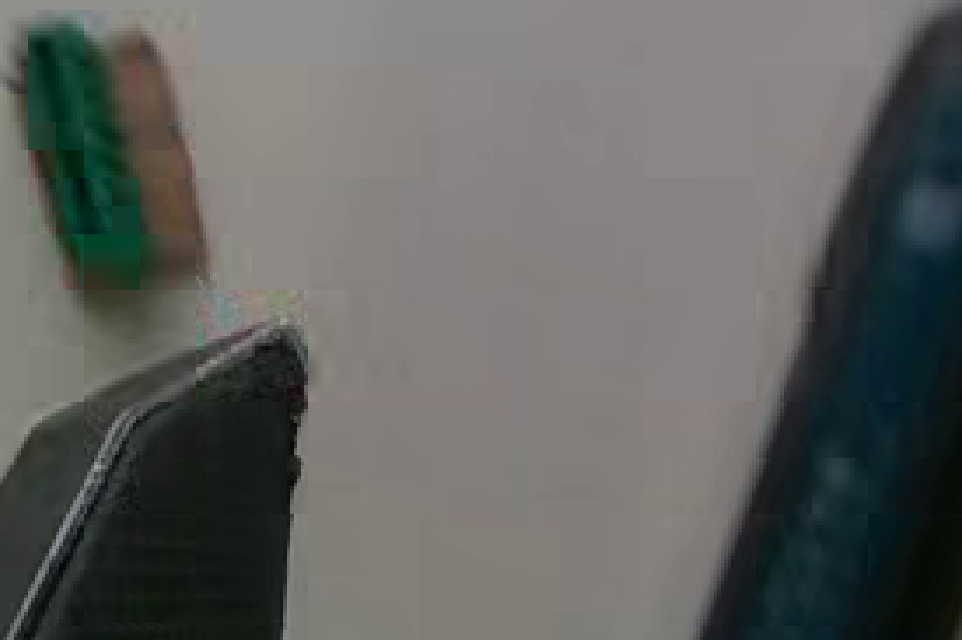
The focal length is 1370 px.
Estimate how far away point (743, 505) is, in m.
0.20
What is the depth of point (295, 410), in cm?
10.4
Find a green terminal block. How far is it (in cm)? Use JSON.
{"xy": [78, 145], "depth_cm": 21.0}
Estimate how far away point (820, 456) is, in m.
0.18
